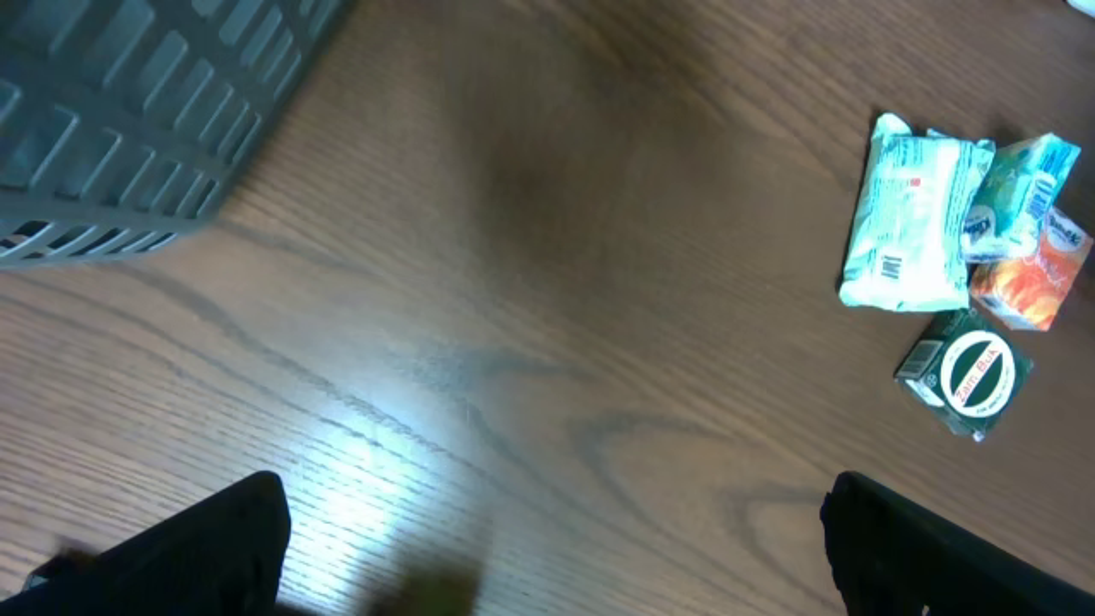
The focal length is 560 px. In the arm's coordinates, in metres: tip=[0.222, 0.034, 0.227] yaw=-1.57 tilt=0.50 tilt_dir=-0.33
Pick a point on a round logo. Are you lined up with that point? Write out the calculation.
Round logo: pixel (979, 360)
Going straight down, the gripper lands at: (479, 369)
Error right in the picture: about 0.319 m
Error up in the picture: about 0.007 m
Picture right, in the arm's axes = (cos(yaw), sin(yaw)) = (cos(-1.57), sin(-1.57)) = (0.001, -1.000)
Picture up, in the arm's axes = (-sin(yaw), cos(yaw)) = (1.000, 0.001)
Move = error right * picture right + error up * picture up = 0.319 * (0.001, -1.000) + 0.007 * (1.000, 0.001) = (0.007, -0.319) m
Target = tip + move = (0.222, 0.034) + (0.007, -0.319) = (0.229, -0.285) m
Length of the move = sqrt(0.007^2 + (-0.319)^2) = 0.319 m
Lined up (within 0.02 m)? 0.319 >= 0.02, so no
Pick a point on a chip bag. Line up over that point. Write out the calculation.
Chip bag: pixel (907, 276)
Going straight down, the gripper lands at: (479, 369)
Error right in the picture: about 0.262 m
Error up in the picture: about 0.060 m
Picture right, in the arm's axes = (cos(yaw), sin(yaw)) = (cos(-1.57), sin(-1.57)) = (0.001, -1.000)
Picture up, in the arm's axes = (-sin(yaw), cos(yaw)) = (1.000, 0.001)
Move = error right * picture right + error up * picture up = 0.262 * (0.001, -1.000) + 0.060 * (1.000, 0.001) = (0.060, -0.262) m
Target = tip + move = (0.222, 0.034) + (0.060, -0.262) = (0.282, -0.228) m
Length of the move = sqrt(0.060^2 + (-0.262)^2) = 0.269 m
Lined up before the move (within 0.02 m)? 0.269 >= 0.02, so no
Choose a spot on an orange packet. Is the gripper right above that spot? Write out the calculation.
Orange packet: pixel (1020, 288)
Going straight down, the gripper lands at: (479, 369)
Error right in the picture: about 0.342 m
Error up in the picture: about 0.054 m
Picture right, in the arm's axes = (cos(yaw), sin(yaw)) = (cos(-1.57), sin(-1.57)) = (0.001, -1.000)
Picture up, in the arm's axes = (-sin(yaw), cos(yaw)) = (1.000, 0.001)
Move = error right * picture right + error up * picture up = 0.342 * (0.001, -1.000) + 0.054 * (1.000, 0.001) = (0.054, -0.342) m
Target = tip + move = (0.222, 0.034) + (0.054, -0.342) = (0.276, -0.308) m
Length of the move = sqrt(0.054^2 + (-0.342)^2) = 0.346 m
Lined up (within 0.02 m)? 0.346 >= 0.02, so no
